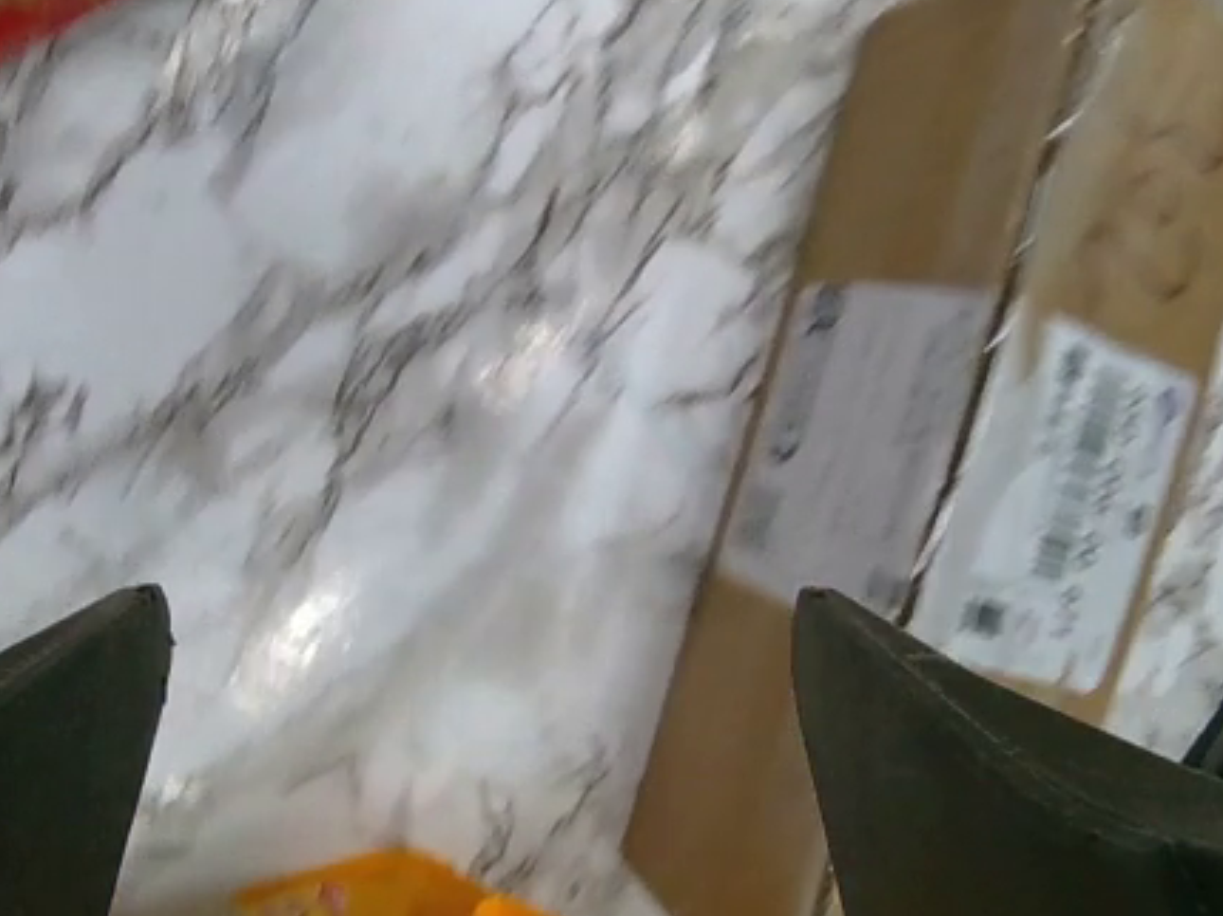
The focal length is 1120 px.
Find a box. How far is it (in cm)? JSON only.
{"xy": [1056, 146], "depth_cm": 22.2}
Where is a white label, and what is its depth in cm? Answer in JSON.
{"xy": [871, 388], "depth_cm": 24.7}
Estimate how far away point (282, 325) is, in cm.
24.1
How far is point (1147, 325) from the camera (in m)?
0.242
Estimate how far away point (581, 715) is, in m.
0.286
